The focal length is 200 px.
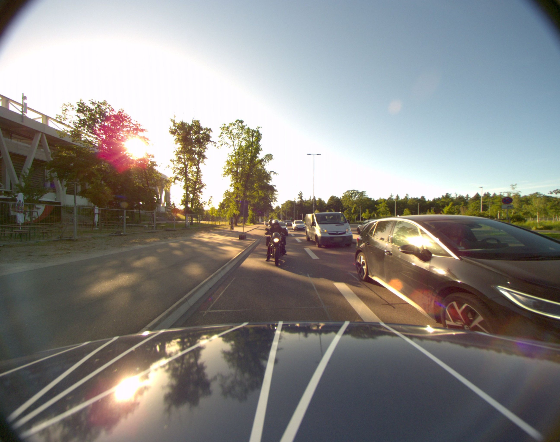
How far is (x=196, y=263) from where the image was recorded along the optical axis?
7.09m

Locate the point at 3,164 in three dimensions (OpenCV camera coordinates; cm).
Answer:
(-6685, -1406, 4730)

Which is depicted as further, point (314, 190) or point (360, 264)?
point (314, 190)

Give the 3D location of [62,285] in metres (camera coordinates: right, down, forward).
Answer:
(-5.09, 1.45, 4.59)

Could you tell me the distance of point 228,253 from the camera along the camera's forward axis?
9265mm

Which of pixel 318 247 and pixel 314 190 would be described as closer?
pixel 318 247

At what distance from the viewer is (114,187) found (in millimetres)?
28801

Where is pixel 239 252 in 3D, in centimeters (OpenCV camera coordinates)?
(-202, 142, 951)

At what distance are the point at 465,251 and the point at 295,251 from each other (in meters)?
7.52

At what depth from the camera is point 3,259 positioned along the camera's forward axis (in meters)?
6.79

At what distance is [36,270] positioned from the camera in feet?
19.0

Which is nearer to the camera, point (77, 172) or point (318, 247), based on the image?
point (318, 247)

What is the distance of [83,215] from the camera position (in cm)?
4567

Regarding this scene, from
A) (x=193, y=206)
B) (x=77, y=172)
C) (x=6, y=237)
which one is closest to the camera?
(x=6, y=237)

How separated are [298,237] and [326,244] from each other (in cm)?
791

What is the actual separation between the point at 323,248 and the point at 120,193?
31.7m

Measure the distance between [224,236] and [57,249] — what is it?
1023 centimetres

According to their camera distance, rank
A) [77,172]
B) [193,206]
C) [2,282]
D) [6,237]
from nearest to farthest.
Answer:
[2,282] < [6,237] < [77,172] < [193,206]

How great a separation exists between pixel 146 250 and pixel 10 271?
14.0 feet

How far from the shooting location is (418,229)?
324 cm

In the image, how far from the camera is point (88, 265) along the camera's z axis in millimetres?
6543

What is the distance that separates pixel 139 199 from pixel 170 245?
2831cm

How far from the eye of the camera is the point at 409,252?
3.72 metres
